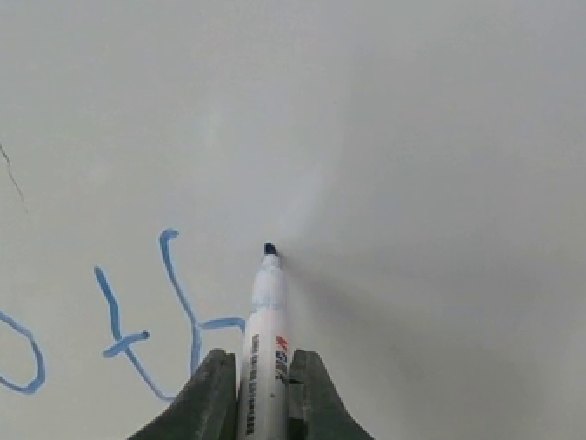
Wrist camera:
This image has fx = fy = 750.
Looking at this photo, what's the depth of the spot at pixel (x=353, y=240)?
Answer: Approximately 18.7 cm.
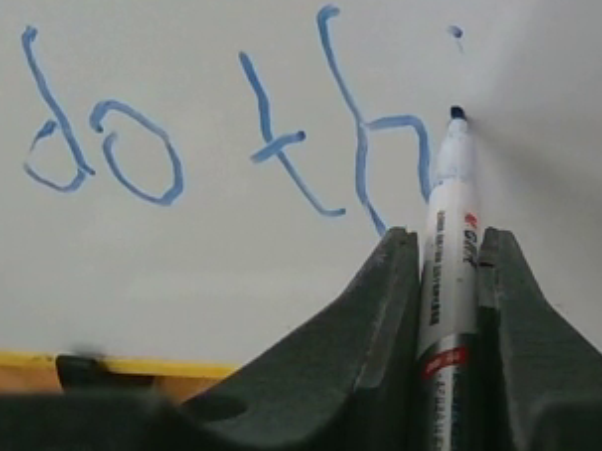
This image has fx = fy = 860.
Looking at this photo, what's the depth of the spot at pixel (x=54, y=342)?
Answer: Approximately 29.3 cm.
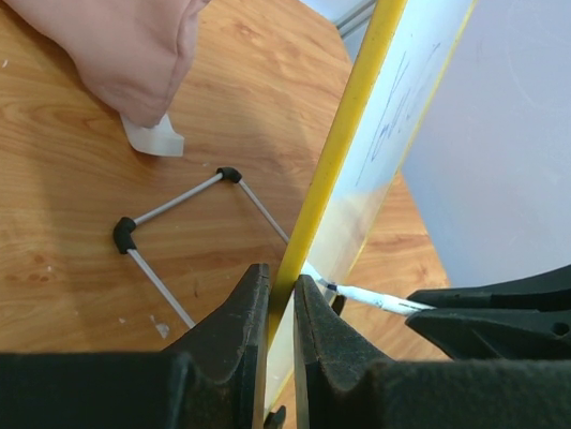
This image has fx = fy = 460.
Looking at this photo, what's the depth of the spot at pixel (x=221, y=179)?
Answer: Approximately 41.0 cm.
